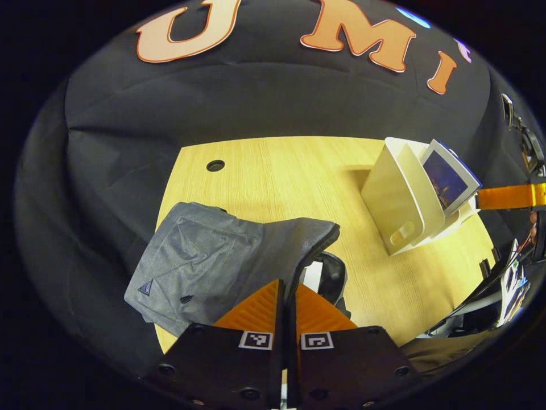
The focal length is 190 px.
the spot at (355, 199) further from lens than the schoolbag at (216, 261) yes
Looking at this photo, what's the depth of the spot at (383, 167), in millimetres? It's about 372 mm away.
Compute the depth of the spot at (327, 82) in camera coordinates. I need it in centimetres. Estimated at 43.3 cm.
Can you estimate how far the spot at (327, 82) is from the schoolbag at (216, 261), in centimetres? Roughly 63.8 cm.
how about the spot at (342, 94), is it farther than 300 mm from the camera yes
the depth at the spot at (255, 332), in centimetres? The camera is 6.6 cm from the spot at (255, 332).
